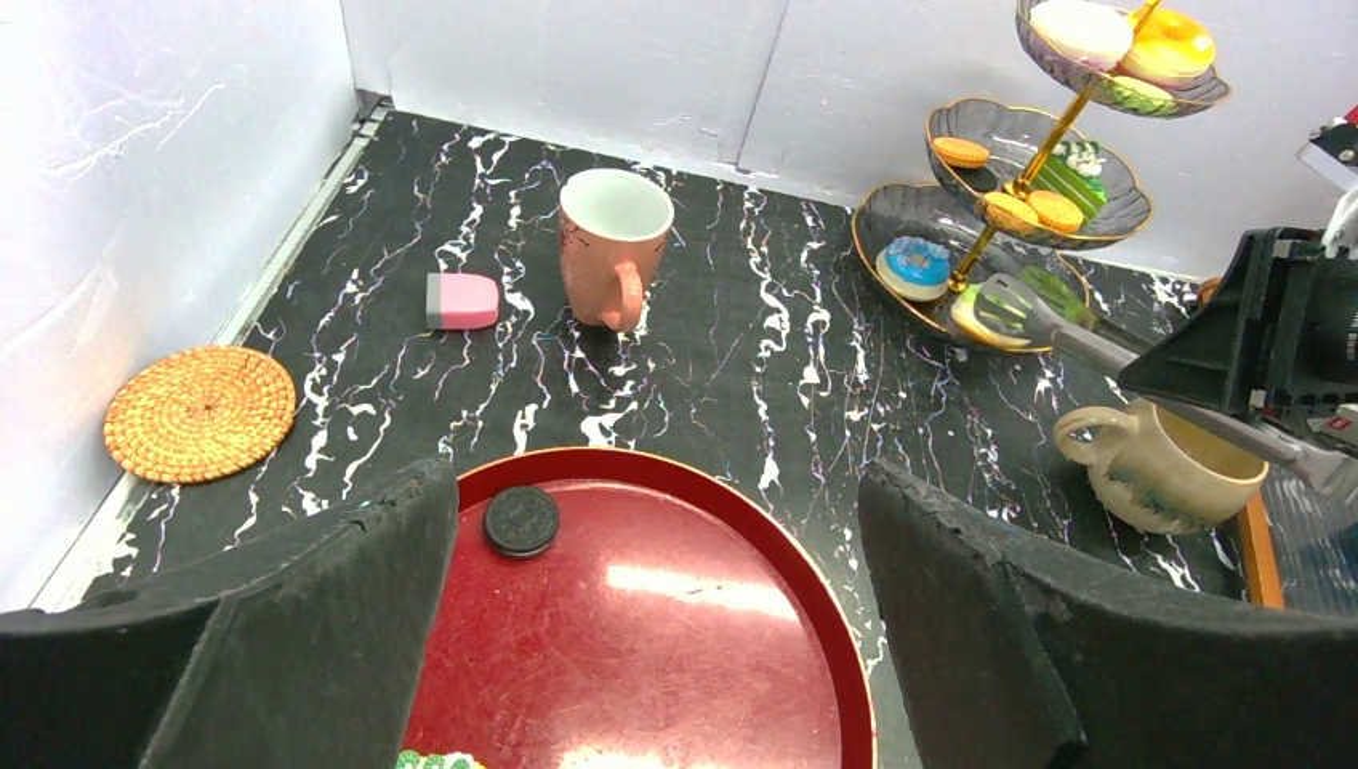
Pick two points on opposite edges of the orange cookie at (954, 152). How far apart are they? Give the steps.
Actual size ≈ 4.7 cm
Edge pixels: (934, 150), (988, 156)
Size in the image = sqrt((988 - 934)^2 + (156 - 150)^2) = 54 px
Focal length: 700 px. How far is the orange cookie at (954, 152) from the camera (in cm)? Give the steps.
Depth = focal length * actual size / size in the image = 700 * 4.7 / 54 = 60.9 cm
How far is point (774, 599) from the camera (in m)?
0.434
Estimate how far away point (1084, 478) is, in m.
0.557
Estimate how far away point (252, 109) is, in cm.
52.2
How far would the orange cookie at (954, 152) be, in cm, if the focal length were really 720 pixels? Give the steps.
Depth = focal length * actual size / size in the image = 720 * 4.7 / 54 = 62.7 cm
